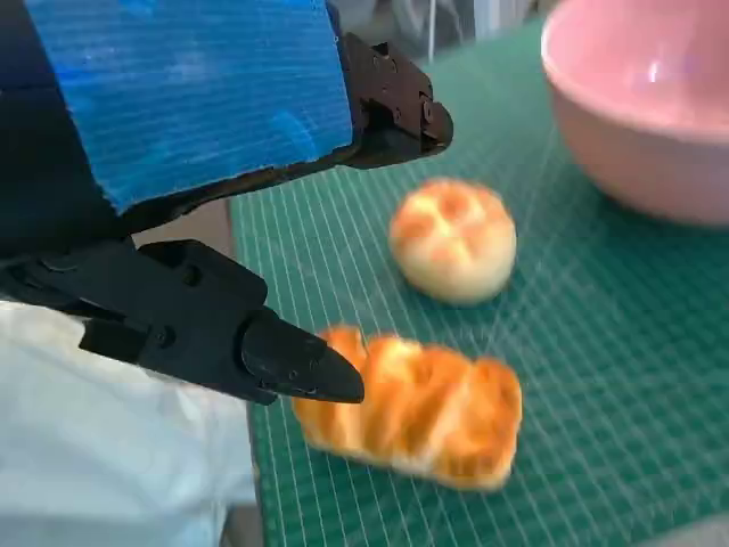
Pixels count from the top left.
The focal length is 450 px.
Input: Tell me how far into the scene the loaf sits, measured from the camera. Use cm. Number only.
Output: 18.6
Input: What's the minimum gripper opening that fits around the bun (cm)? Number only.
Output: 7.5
Input: distance camera the bun
Use cm. Number only.
Output: 25.0
